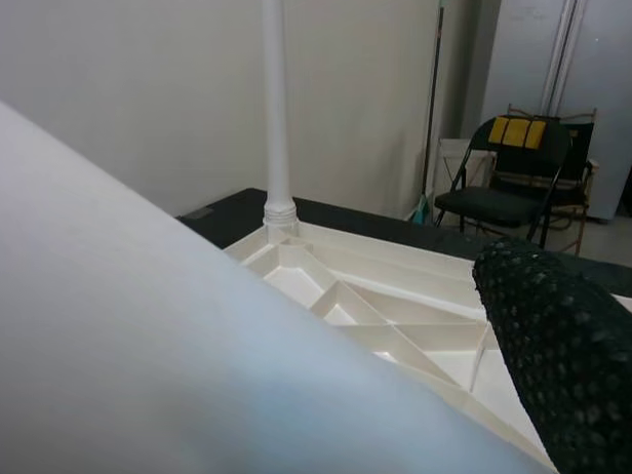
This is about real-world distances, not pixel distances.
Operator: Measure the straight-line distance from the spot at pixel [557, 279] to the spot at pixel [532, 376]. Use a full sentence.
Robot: The spot at pixel [557, 279] and the spot at pixel [532, 376] are 1.8 centimeters apart.
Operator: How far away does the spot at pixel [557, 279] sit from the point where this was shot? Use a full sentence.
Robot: The spot at pixel [557, 279] has a depth from the camera of 7.8 centimeters.
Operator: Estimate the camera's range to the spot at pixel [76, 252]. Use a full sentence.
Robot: The estimated depth of the spot at pixel [76, 252] from the camera is 8.9 centimeters.
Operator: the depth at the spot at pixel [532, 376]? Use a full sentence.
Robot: The distance between the camera and the spot at pixel [532, 376] comes out to 7.6 centimeters.
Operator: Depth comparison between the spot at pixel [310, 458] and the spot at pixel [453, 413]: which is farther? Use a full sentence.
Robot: Seen from the camera, of the spot at pixel [310, 458] and the spot at pixel [453, 413] the further one is the spot at pixel [453, 413].
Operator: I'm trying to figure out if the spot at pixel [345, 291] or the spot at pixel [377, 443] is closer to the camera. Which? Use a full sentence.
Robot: The nearer to the camera, of the spot at pixel [345, 291] and the spot at pixel [377, 443], is the spot at pixel [377, 443].
